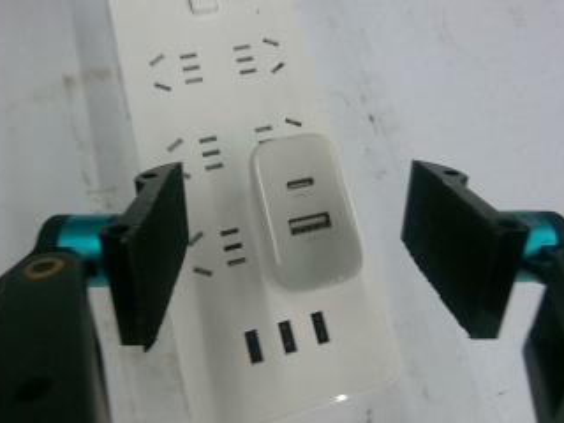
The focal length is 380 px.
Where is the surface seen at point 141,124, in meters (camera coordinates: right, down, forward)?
(-0.061, -0.038, 0.164)

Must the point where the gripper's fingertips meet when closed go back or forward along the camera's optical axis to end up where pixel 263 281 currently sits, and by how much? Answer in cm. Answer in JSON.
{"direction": "forward", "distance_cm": 4.4}

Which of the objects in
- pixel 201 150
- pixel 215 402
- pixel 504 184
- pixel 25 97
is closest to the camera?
pixel 215 402

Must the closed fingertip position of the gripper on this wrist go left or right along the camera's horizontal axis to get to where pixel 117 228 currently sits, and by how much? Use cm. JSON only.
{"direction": "left", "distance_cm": 3.7}

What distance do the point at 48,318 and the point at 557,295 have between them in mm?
86

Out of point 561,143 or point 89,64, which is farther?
point 561,143

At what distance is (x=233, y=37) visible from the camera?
0.179 metres

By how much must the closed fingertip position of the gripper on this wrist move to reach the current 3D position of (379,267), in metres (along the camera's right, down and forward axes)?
(0.045, 0.022, 0.084)

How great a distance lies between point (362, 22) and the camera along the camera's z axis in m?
0.228

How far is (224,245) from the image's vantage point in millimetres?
158

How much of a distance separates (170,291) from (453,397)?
162mm

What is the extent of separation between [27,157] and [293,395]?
0.543 feet

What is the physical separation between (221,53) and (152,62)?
1.24 inches

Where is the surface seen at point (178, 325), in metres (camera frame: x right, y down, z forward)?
(-0.041, 0.045, 0.149)

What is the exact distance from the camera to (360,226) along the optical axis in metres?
0.200

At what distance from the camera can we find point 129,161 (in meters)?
0.189

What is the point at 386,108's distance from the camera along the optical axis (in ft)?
0.713

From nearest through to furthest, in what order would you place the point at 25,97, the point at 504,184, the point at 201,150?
the point at 201,150
the point at 25,97
the point at 504,184

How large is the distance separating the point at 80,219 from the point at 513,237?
0.297ft

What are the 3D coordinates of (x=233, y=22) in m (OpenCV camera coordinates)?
(-0.023, -0.090, 0.181)

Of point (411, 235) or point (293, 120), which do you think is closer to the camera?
point (411, 235)

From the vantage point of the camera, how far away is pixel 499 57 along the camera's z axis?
237 mm

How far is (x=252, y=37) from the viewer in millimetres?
181

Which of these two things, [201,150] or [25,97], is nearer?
[201,150]

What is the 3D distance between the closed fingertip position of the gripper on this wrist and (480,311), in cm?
5.1

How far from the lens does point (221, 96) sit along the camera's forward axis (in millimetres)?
172

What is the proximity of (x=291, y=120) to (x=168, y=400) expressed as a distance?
0.451 feet
